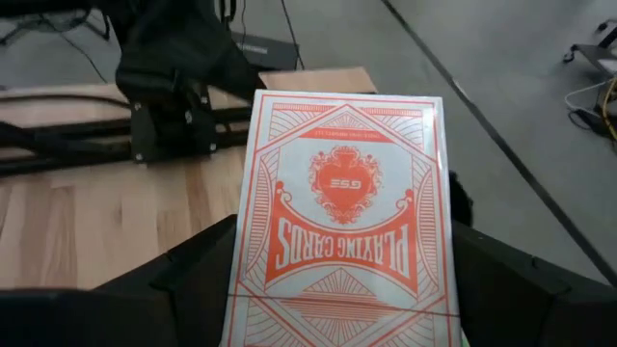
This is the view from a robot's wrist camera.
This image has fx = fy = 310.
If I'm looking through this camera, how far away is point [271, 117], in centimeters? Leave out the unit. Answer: 11.1
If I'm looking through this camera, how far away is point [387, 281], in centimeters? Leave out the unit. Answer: 9.0
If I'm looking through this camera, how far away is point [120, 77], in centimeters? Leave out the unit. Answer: 37.1
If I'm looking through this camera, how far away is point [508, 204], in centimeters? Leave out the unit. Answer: 168.7
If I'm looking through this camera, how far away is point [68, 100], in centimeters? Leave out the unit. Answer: 52.4
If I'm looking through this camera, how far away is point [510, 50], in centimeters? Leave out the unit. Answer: 266.1
